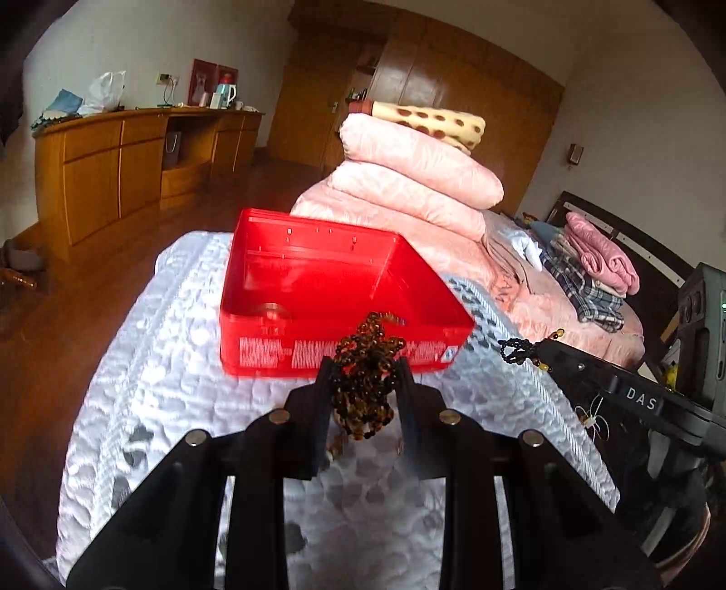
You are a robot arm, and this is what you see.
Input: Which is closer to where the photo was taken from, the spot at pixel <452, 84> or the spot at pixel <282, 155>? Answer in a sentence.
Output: That would be the spot at pixel <452, 84>.
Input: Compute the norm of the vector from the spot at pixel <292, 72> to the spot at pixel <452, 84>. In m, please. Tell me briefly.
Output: About 2.19 metres, straight-line.
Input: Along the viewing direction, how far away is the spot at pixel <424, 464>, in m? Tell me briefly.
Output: 0.07 metres from the camera.
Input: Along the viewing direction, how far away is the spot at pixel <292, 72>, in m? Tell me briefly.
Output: 2.89 metres, roughly.
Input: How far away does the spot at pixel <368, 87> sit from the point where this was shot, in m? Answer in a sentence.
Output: I'd say 2.74 metres.
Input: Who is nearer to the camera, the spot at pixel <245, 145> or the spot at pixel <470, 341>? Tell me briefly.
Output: The spot at pixel <470, 341>, by the look of it.
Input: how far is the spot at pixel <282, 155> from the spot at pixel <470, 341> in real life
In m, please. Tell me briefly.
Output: Estimated: 4.07 metres.
